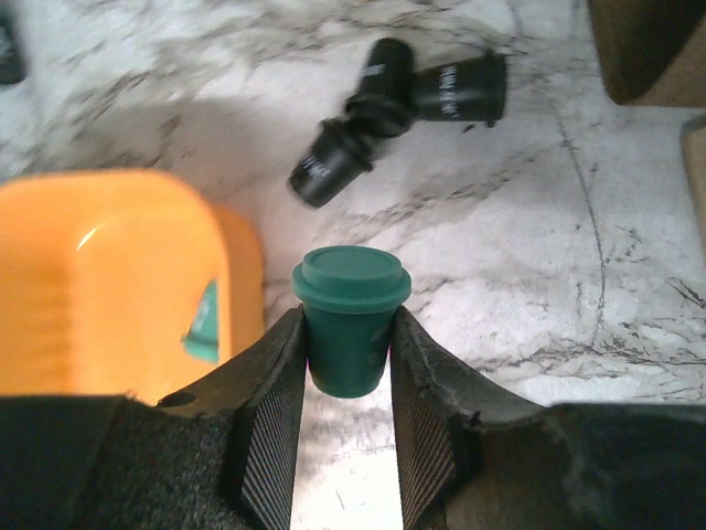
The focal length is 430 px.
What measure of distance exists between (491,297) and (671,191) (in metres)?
0.10

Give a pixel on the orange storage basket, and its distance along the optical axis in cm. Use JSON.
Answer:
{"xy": [111, 276], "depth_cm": 28.2}

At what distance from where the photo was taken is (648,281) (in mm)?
212

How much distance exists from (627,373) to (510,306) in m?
0.07

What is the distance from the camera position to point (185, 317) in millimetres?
271

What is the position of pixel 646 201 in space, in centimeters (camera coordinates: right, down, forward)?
(14.4, -3.2, 21.1)

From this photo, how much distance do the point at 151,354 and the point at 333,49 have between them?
0.22 m

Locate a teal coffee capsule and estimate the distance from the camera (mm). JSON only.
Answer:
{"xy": [349, 314], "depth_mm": 120}

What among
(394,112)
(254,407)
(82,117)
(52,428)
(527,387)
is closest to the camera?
(52,428)

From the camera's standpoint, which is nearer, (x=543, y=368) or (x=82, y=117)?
(x=543, y=368)

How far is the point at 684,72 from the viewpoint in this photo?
0.569 ft

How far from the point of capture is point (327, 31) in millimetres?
246

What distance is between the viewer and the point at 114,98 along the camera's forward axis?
28.2 cm

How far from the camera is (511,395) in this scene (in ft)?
0.25

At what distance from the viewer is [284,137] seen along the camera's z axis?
25.5 centimetres

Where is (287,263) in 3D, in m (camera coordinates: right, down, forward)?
(-0.040, -0.002, 0.257)

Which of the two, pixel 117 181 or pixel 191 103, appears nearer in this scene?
pixel 117 181

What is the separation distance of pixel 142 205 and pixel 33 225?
6.3 cm

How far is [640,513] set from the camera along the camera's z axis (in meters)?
0.03
